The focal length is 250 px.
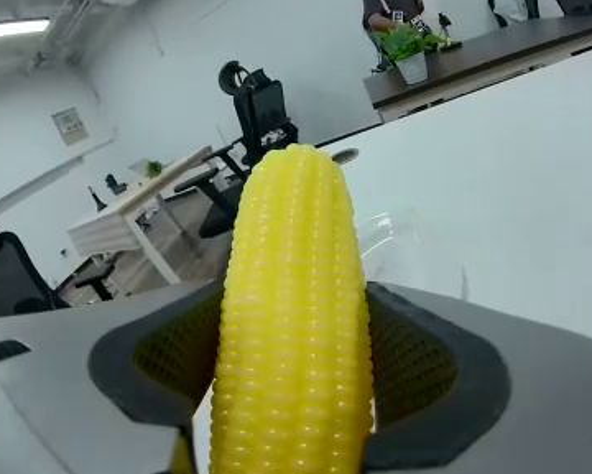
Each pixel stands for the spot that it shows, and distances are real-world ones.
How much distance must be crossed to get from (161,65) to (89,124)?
1.928 metres

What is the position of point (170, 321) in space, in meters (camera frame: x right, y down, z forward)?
(-0.036, 0.026, 0.071)

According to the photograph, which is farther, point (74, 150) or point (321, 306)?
point (74, 150)

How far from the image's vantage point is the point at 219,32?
229.4cm

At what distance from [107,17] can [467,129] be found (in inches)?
196.26

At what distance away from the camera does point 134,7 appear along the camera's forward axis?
86.76 inches

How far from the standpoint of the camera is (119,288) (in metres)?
2.152

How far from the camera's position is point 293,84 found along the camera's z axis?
8.361ft

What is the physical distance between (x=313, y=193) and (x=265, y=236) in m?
0.026

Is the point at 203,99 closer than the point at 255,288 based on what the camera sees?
No

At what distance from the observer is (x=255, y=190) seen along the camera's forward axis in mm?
106

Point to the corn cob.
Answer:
(285, 357)

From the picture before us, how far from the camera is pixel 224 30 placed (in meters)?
2.273

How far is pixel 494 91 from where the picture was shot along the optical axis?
1.286ft

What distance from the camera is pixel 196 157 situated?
1.838 meters

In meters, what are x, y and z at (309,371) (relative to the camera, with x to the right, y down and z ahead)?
(0.004, 0.044, 0.081)

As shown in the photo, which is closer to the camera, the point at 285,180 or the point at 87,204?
the point at 285,180

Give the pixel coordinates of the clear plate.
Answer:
(400, 239)

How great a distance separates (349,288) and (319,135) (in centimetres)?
305.7
